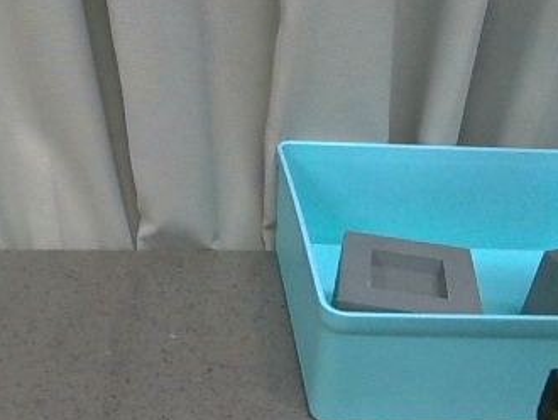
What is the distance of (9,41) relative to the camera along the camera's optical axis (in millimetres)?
513

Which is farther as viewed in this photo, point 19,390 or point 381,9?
point 381,9

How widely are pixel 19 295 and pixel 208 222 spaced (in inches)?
7.07

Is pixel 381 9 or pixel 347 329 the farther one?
pixel 381 9

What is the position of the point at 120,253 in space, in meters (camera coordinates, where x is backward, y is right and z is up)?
(-0.610, -0.145, -0.040)

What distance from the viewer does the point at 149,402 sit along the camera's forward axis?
450 millimetres

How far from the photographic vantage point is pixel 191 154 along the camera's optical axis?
567 millimetres

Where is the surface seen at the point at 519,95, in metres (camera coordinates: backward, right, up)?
(-0.623, 0.204, 0.096)

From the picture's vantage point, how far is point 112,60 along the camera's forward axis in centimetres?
53.9

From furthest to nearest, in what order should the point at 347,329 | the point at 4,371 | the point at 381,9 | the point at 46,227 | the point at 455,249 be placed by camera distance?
the point at 46,227 → the point at 381,9 → the point at 455,249 → the point at 4,371 → the point at 347,329

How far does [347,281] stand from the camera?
45.2 centimetres

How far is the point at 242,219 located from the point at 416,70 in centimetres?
19.5

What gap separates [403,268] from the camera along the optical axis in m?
0.49

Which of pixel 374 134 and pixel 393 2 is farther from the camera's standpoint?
pixel 374 134

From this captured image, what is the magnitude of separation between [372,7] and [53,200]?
1.009 feet

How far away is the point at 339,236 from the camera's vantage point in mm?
643

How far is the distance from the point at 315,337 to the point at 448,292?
9.7 cm

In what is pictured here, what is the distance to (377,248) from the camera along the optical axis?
1.618 feet

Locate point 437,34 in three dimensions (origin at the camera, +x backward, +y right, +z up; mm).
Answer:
(-574, 123, 138)

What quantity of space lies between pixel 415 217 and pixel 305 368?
0.761ft

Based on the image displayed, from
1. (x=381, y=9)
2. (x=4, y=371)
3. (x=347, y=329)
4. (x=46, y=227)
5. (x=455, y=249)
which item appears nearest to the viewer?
(x=347, y=329)

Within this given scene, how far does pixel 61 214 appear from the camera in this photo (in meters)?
0.59

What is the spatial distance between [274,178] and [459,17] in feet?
0.62
